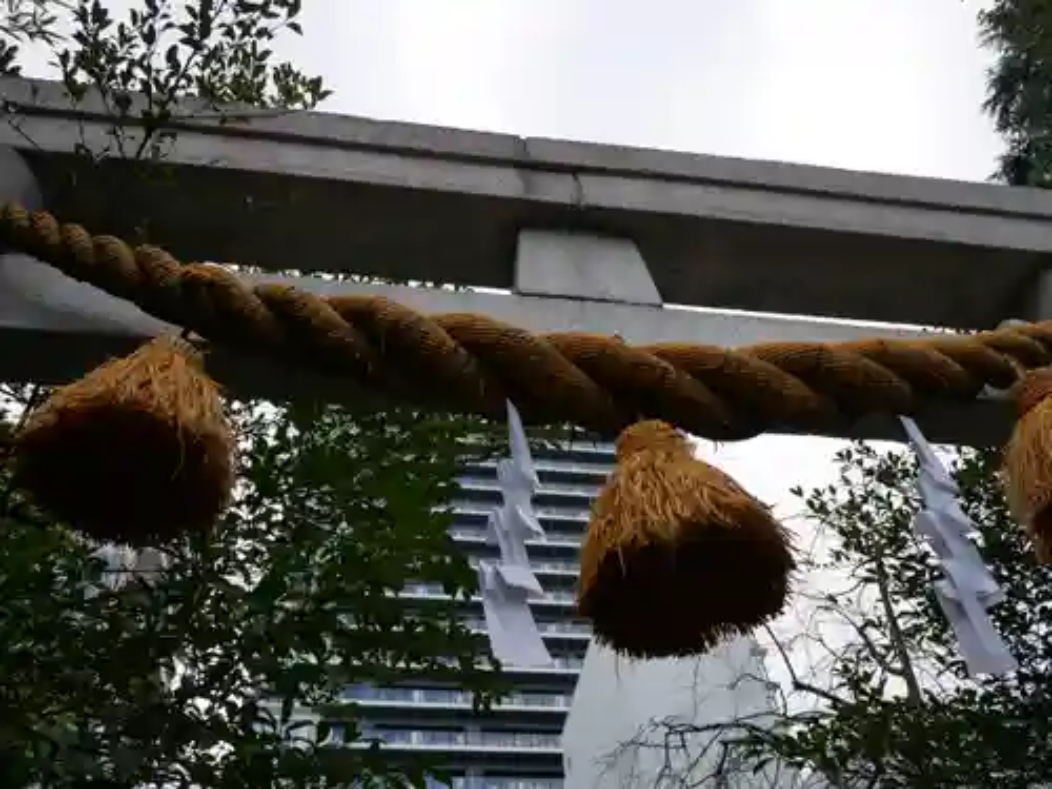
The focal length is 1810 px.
Q1. What's the length of the vector from the white shide streamer at [958, 562] to the white paper strip at [514, 558]?
A1. roughly 0.73 metres

Q2. dist the hanging straw bundle at [678, 552] to the point at [261, 169]?
A2. roughly 1.24 metres

Q3. Camera-to-white shide streamer at [958, 562] range?
A3. roughly 2.97 metres

Q4. distance from camera to the white paper strip at [514, 558]?
A4. roughly 2.89 metres

Q5. What is the distance between the camera and the point at [108, 331]?
A5. roughly 3.13 metres

Q6. Out of the point at [249, 238] and the hanging straw bundle at [678, 552], which is closer in?
A6. the hanging straw bundle at [678, 552]

